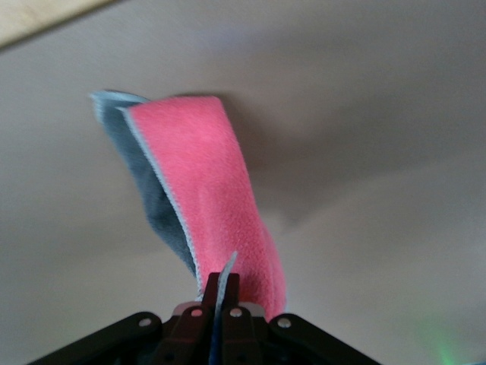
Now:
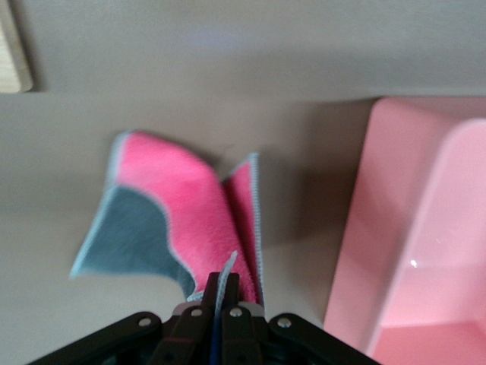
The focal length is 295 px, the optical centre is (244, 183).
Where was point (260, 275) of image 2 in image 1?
moved
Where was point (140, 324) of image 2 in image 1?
on the gripper
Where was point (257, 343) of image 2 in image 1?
on the gripper
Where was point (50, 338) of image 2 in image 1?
[329, 249]
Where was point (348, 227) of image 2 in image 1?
out of view
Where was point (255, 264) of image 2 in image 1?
moved
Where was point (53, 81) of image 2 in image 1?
out of view
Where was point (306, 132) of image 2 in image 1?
out of view
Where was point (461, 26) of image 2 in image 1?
out of view
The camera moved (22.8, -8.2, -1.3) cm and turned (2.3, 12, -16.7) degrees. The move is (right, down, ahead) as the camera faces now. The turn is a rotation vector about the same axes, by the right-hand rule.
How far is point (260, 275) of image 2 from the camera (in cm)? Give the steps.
Same point in image 1: it moved, so can't triangulate
Depth ≈ 16.7 cm
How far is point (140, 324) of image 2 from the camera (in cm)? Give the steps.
Same point in image 1: it moves with the camera, so can't triangulate
Depth ≈ 10.7 cm
